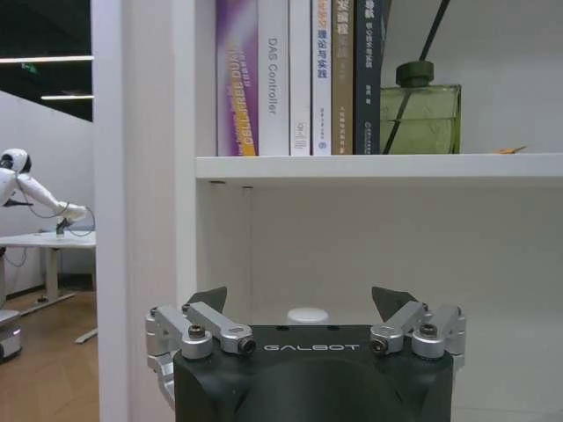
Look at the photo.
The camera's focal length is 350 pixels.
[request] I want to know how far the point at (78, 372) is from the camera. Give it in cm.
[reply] 206.1 cm.
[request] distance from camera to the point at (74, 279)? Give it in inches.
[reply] 155.2 in.
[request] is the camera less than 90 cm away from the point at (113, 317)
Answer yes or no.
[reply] Yes.
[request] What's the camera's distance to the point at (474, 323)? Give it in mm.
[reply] 504 mm.
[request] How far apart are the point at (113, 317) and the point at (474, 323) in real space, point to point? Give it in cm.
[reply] 55.9 cm.
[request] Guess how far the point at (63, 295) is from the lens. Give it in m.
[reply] 3.451 m.
